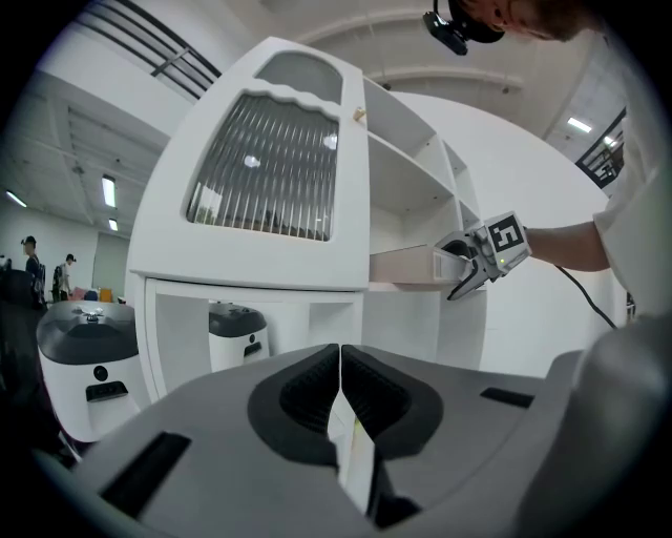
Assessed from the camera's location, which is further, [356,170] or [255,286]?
[356,170]

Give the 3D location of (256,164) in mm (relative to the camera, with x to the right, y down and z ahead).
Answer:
(-106, -135, 174)

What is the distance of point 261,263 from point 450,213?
0.592 m

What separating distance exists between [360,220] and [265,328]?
108.2cm

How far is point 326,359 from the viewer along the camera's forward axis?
88 millimetres

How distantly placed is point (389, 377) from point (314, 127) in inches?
13.00

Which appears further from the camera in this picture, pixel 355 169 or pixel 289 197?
pixel 355 169

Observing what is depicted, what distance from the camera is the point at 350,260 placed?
215 millimetres

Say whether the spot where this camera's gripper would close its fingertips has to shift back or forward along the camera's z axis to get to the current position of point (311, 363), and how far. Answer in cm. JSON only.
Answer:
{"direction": "back", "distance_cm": 3.0}

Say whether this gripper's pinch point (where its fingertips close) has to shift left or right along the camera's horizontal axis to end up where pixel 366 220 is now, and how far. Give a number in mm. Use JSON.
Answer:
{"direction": "right", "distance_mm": 36}

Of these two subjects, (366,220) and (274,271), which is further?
(366,220)

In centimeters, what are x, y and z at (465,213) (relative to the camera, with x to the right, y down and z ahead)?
(54.3, -22.8, 54.8)

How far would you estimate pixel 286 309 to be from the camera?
46.36 inches

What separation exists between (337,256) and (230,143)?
21.6 cm

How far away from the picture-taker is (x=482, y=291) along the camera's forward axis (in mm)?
561

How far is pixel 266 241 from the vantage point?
0.168 m

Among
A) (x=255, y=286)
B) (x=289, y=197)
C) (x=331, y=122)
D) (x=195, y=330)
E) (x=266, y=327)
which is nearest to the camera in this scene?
(x=255, y=286)

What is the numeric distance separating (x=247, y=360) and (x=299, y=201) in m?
0.985

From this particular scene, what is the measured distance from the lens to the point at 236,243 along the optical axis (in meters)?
0.153

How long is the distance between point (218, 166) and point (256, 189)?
60 mm

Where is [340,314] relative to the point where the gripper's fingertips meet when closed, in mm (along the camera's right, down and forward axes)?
(-3, 27, 152)

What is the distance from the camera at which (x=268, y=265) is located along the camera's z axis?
0.167 meters

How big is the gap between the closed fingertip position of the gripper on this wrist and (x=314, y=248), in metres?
0.119

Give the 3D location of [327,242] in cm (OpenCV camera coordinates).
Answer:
(-1.4, -3.3, 20.2)

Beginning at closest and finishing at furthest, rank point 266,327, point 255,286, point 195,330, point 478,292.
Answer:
point 255,286 < point 195,330 < point 478,292 < point 266,327

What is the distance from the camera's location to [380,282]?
273 mm

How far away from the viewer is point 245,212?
16.5 centimetres
